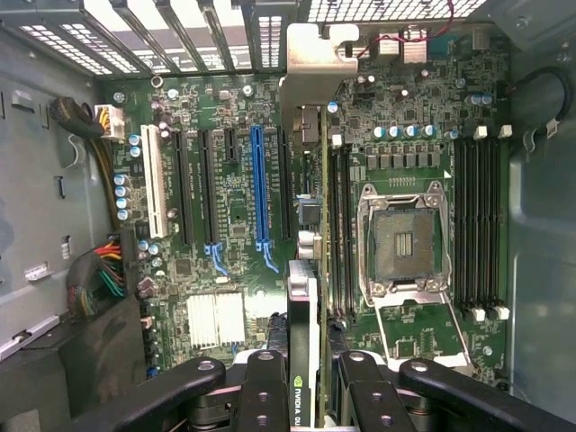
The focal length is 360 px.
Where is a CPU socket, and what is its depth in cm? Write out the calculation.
Pixel: (405, 238)
Edge pixels: (401, 194), (406, 299)
Size in pixels = √((406 - 401)² + (299 - 194)²) = 105 px
Physical size ≈ 8.6 cm
Depth = focal length × physical size / size in pixels = 360 × 8.6 / 105 = 29.5 cm
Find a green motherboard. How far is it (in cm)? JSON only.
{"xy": [226, 207], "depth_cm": 28.5}
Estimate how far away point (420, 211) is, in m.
0.291
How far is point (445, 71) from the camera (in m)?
0.282
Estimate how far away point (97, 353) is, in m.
0.206
